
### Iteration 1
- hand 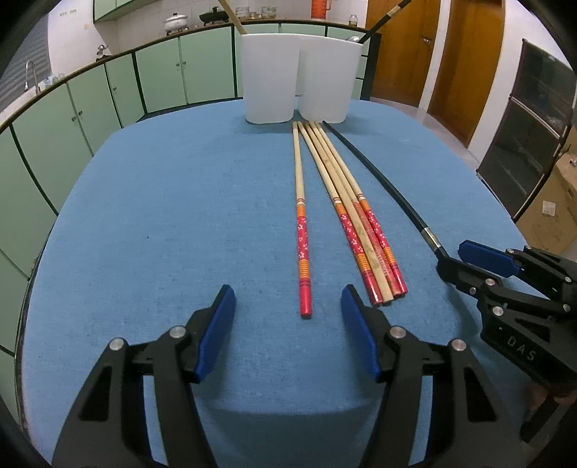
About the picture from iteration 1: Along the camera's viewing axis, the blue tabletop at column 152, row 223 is 15.8 centimeters out.
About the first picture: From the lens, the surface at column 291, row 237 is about 15.4 centimeters away.

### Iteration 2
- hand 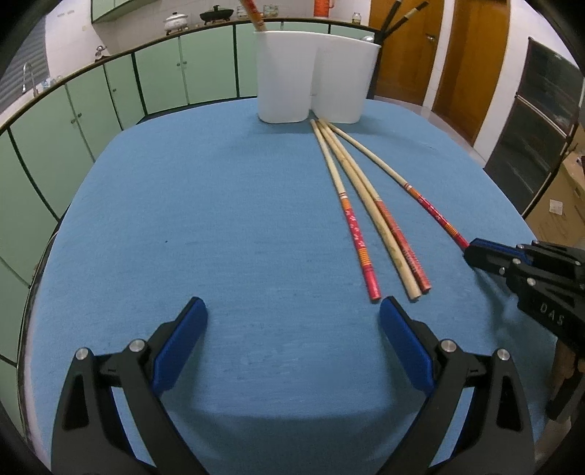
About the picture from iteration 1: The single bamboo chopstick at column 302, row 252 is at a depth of 14.1 centimeters.

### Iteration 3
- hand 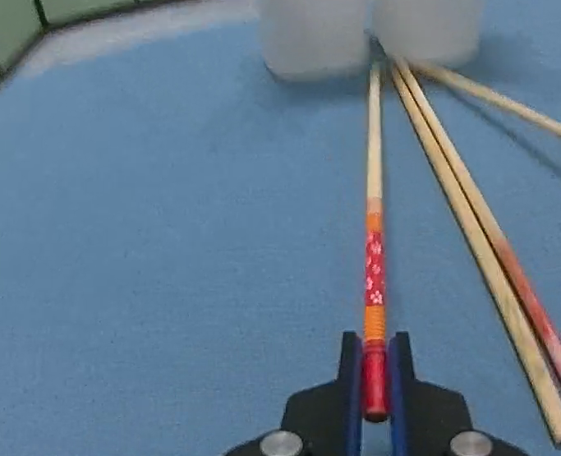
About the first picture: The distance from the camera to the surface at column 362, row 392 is 9.2 centimeters.

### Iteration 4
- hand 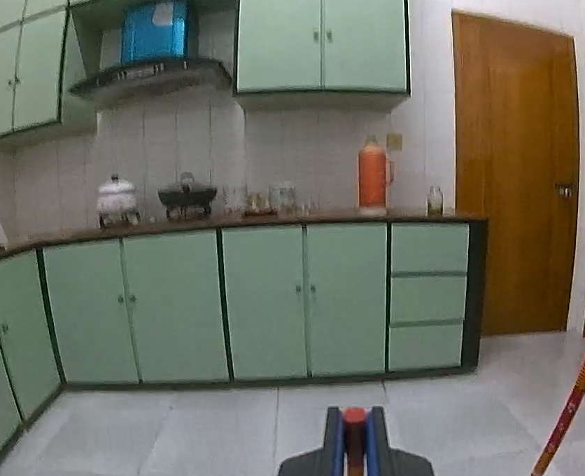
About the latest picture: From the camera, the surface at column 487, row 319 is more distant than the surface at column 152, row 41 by 46.4 centimeters.
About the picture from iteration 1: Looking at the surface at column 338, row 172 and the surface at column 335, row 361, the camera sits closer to the surface at column 335, row 361.
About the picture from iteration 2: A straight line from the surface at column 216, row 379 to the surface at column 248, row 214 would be 11.5 centimeters long.
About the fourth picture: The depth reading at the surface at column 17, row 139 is 205.9 centimeters.
